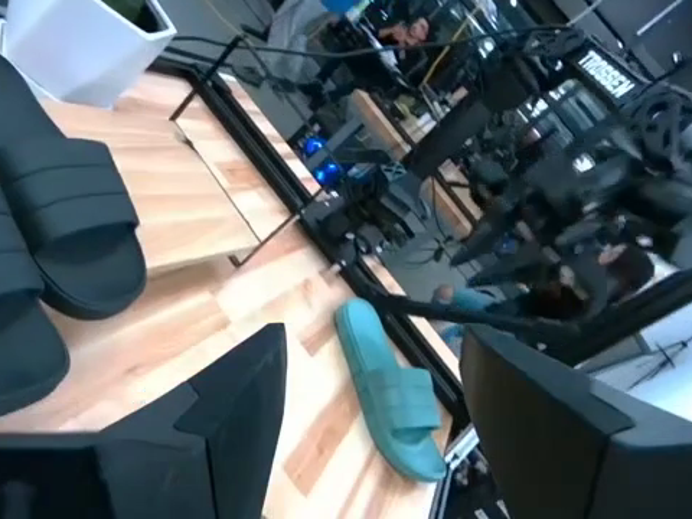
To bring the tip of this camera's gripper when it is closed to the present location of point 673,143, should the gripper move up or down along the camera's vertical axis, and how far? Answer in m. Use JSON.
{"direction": "up", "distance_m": 0.129}

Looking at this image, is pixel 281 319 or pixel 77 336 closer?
pixel 77 336

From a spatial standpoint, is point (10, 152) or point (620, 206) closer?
point (10, 152)

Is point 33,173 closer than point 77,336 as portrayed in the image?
Yes

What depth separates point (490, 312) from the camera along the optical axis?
2.314 feet

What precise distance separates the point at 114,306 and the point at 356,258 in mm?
509

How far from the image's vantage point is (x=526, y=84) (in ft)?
2.110

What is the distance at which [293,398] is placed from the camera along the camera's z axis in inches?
20.01

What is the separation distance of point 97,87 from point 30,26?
2.96 inches

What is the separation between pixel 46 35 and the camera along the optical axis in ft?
1.434

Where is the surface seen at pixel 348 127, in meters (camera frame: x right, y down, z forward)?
(0.009, -0.610, 2.169)

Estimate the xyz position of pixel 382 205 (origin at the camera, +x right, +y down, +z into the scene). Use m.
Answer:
(0.057, -0.084, 0.732)

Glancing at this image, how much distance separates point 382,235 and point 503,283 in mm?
326

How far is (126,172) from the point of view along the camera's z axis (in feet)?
1.505

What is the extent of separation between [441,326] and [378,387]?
390mm

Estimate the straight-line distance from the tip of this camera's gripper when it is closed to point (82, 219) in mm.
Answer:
275

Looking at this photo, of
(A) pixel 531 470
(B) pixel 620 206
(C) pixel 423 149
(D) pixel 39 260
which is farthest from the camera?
(C) pixel 423 149

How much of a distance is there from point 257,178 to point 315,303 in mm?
249

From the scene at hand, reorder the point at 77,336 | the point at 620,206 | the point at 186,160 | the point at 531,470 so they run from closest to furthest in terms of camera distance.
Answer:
the point at 531,470
the point at 77,336
the point at 620,206
the point at 186,160

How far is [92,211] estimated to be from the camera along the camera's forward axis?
0.319 meters

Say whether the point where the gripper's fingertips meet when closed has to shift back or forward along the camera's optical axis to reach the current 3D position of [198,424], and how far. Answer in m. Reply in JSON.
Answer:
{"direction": "back", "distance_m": 0.049}

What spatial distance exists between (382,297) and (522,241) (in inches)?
13.76

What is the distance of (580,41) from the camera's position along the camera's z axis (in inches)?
23.65

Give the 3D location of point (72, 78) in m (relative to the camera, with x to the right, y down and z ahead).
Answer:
(-0.279, -0.185, 0.468)

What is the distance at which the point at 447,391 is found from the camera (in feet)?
2.589

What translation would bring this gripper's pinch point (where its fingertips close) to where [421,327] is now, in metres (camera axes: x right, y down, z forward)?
(0.133, 0.107, 0.761)

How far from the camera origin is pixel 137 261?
13.98 inches
